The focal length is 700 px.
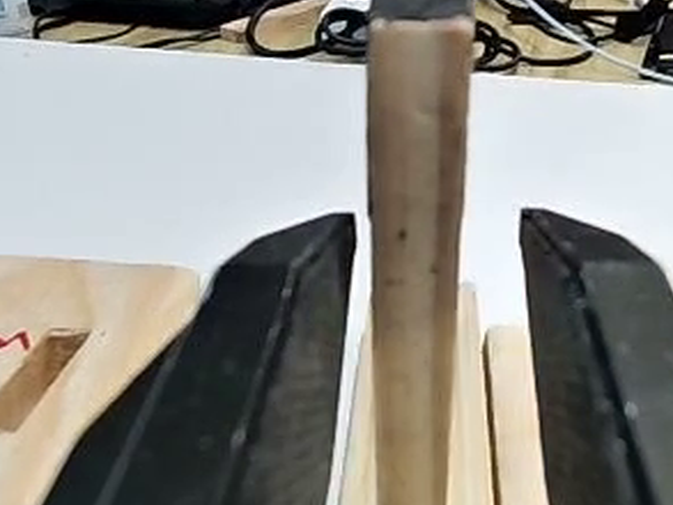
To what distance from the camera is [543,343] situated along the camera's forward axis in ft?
0.279

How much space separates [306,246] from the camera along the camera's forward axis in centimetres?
8.8

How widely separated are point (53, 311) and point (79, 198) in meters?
0.119

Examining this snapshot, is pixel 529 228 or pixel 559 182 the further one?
pixel 559 182

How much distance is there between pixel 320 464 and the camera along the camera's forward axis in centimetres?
8.2

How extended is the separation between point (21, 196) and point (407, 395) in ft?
0.930

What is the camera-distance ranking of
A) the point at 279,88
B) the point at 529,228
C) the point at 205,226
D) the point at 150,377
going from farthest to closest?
the point at 279,88, the point at 205,226, the point at 529,228, the point at 150,377

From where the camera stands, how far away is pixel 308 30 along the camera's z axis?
541mm

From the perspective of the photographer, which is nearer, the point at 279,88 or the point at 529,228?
the point at 529,228

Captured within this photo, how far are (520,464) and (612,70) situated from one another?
1.225 feet

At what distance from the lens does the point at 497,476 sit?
6.68 inches

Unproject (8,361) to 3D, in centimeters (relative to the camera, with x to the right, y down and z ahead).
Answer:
(-8.7, 2.8, 20.7)

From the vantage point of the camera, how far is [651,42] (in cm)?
49.2

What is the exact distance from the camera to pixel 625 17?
51.7 centimetres

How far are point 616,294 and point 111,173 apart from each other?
314 mm

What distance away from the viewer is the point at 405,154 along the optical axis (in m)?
0.081

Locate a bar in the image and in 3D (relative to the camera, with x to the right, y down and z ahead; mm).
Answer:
(419, 88), at (9, -19, 77)

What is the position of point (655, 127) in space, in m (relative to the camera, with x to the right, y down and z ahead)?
(0.176, -0.069, 0.362)
